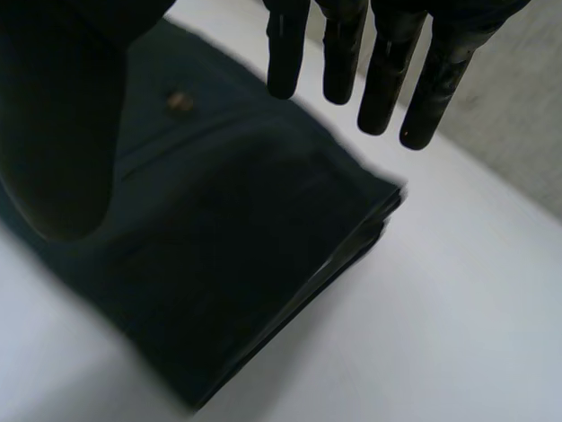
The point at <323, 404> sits 17.5 centimetres from the camera.
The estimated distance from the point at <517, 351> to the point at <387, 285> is 11.5 centimetres.
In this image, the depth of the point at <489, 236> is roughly 39.2 centimetres.
